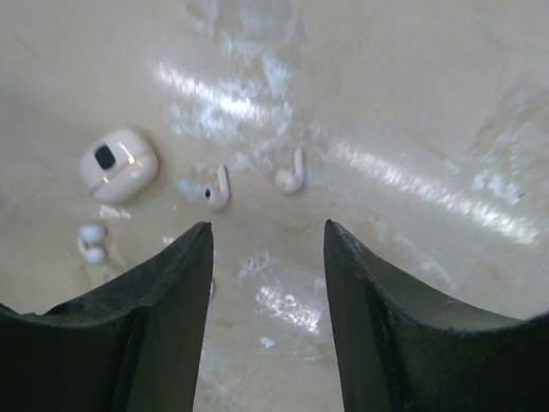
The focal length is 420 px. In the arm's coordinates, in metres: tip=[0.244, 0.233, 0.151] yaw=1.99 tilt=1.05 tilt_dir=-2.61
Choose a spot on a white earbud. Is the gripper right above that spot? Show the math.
White earbud: at (288, 180)
Going straight down, the gripper lands at: (306, 238)
Error right in the image ≈ -0.009 m
Error up in the image ≈ 0.037 m
Image right, in the arm's axes = (cos(yaw), sin(yaw)) = (cos(1.99), sin(1.99)) = (-0.407, 0.913)
Image up, in the arm's axes = (-sin(yaw), cos(yaw)) = (-0.913, -0.407)
Move = error right × image right + error up × image up = -0.009 × (-0.407, 0.913) + 0.037 × (-0.913, -0.407) = (-0.030, -0.023) m
Target = tip + move = (0.244, 0.233) + (-0.030, -0.023) = (0.214, 0.210) m
Distance to move = √((-0.030)² + (-0.023)²) = 0.038 m
Lined up (within 0.02 m)? 0.038 ≥ 0.02, so no
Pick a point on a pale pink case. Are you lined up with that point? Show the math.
Pale pink case: at (119, 164)
Going straight down, the gripper lands at: (306, 238)
Error right in the image ≈ -0.122 m
Error up in the image ≈ 0.049 m
Image right, in the arm's axes = (cos(yaw), sin(yaw)) = (cos(1.99), sin(1.99)) = (-0.407, 0.913)
Image up, in the arm's axes = (-sin(yaw), cos(yaw)) = (-0.913, -0.407)
Move = error right × image right + error up × image up = -0.122 × (-0.407, 0.913) + 0.049 × (-0.913, -0.407) = (0.005, -0.131) m
Target = tip + move = (0.244, 0.233) + (0.005, -0.131) = (0.249, 0.102) m
Distance to move = √(0.005² + (-0.131)²) = 0.131 m
Lined up (within 0.02 m)? 0.131 ≥ 0.02, so no
